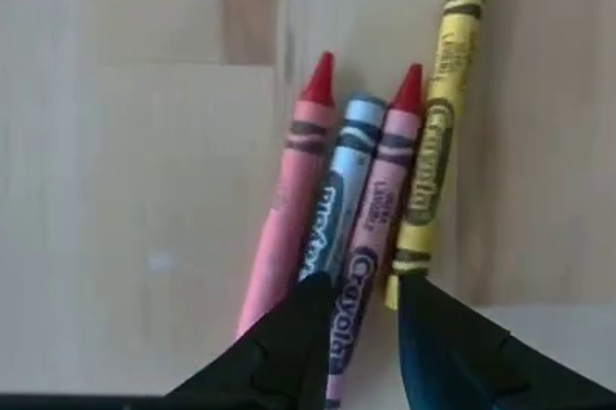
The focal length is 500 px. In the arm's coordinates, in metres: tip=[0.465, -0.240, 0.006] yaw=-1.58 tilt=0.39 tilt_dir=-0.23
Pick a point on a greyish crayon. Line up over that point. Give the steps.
Greyish crayon: at (340, 193)
Spot straight below the gripper: (365, 297)
Offset right in the image ≈ -0.006 m
Offset up in the image ≈ 0.024 m
Image right, in the arm's axes = (cos(yaw), sin(yaw)) = (cos(-1.58), sin(-1.58)) = (-0.009, -1.000)
Image up, in the arm's axes = (-sin(yaw), cos(yaw)) = (1.000, -0.009)
Move = offset right · image right + offset up · image up = -0.006 · (-0.009, -1.000) + 0.024 · (1.000, -0.009) = (0.024, 0.006) m
New position = tip + move = (0.465, -0.240) + (0.024, 0.006) = (0.489, -0.234) m
Distance to move = √(0.024² + 0.006²) = 0.025 m
Lined up to begin with (within 0.02 m)? 0.025 ≥ 0.02, so no
